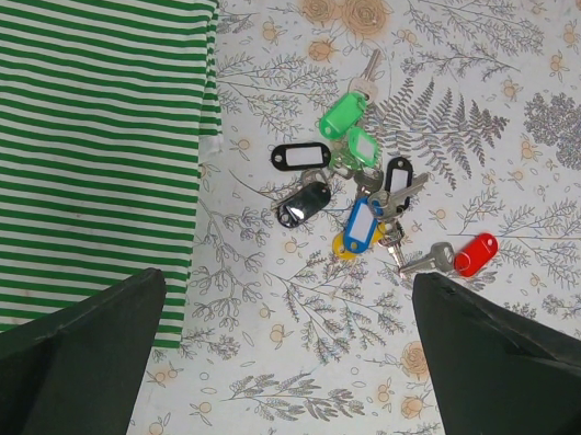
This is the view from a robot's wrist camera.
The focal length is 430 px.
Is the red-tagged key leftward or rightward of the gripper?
Right

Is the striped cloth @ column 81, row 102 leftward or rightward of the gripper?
Left

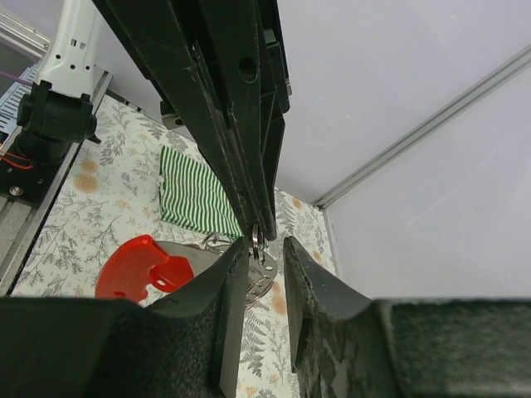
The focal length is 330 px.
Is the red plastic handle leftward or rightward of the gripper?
Left

